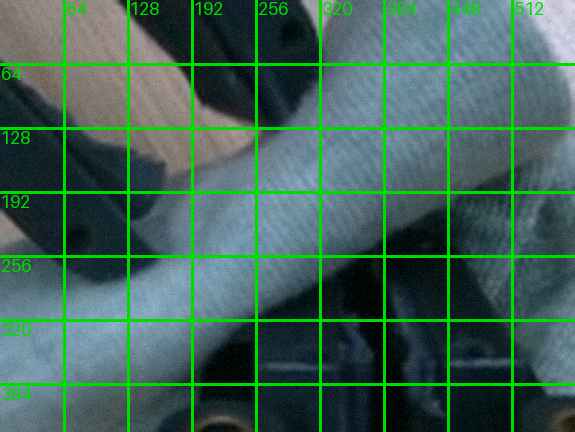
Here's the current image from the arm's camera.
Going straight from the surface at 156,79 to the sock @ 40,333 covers 7 cm.
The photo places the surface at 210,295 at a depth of 7 cm.
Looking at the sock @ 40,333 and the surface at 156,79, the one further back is the surface at 156,79.
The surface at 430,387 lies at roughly 6 cm from the camera.
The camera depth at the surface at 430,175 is 6 cm.
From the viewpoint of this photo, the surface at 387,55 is 6 cm away.
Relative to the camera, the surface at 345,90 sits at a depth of 7 cm.
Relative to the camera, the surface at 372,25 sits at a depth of 7 cm.
